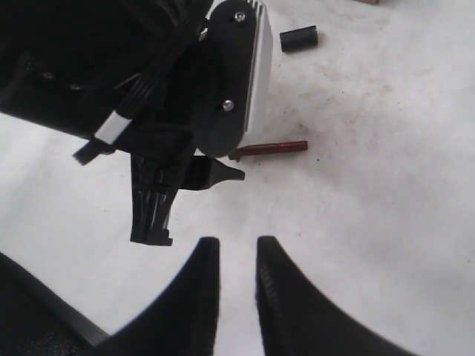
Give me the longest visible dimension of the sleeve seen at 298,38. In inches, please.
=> 1.3 inches.
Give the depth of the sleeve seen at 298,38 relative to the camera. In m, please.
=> 0.335 metres.
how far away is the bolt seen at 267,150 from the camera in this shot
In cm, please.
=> 33.2 centimetres.
